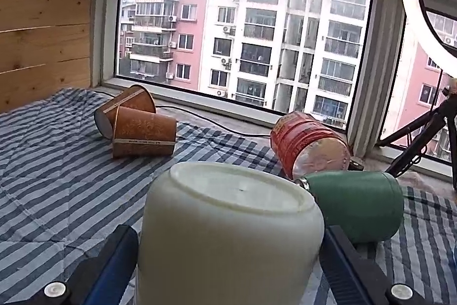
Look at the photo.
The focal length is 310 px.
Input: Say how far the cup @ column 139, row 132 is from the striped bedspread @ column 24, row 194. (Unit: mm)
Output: 172 mm
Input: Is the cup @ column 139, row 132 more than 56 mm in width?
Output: yes
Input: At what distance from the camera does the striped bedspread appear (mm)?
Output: 292 mm
